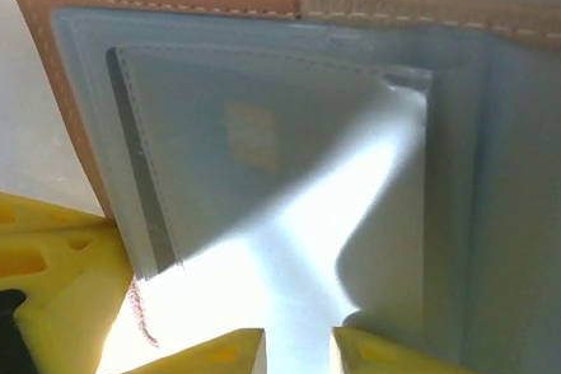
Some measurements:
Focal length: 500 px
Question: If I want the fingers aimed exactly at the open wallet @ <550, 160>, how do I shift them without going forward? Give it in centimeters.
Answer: 2.9 centimetres to the right; 4.8 centimetres up

